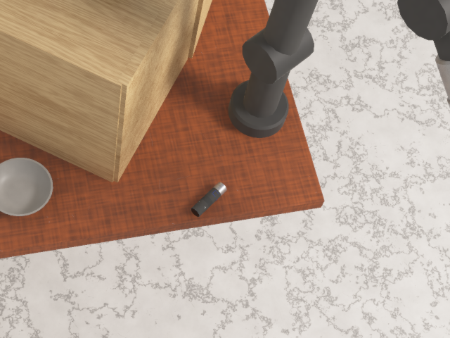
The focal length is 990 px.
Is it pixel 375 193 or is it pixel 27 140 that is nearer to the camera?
pixel 27 140

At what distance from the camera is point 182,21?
147.8 cm

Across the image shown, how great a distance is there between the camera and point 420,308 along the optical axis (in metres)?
2.422

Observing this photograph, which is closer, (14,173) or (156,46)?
(156,46)

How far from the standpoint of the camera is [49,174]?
1517mm

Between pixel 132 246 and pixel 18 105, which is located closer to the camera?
pixel 18 105

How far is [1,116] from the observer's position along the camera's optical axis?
5.003 ft

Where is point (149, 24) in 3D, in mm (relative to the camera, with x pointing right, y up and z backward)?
(-103, 196, -1350)

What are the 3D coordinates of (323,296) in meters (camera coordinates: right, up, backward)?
(0.238, -0.308, -2.401)

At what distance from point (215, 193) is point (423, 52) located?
140.6cm

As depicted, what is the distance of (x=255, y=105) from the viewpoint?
1.575 m

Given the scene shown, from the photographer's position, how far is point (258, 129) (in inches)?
62.89

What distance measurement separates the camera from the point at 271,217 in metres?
2.478

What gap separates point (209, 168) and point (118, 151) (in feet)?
0.601

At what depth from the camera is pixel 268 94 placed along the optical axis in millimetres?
1540

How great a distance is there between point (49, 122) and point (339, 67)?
1.385 m

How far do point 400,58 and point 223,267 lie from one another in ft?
2.696

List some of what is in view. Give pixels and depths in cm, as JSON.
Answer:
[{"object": "bowl", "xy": [24, 186], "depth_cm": 152.4}]
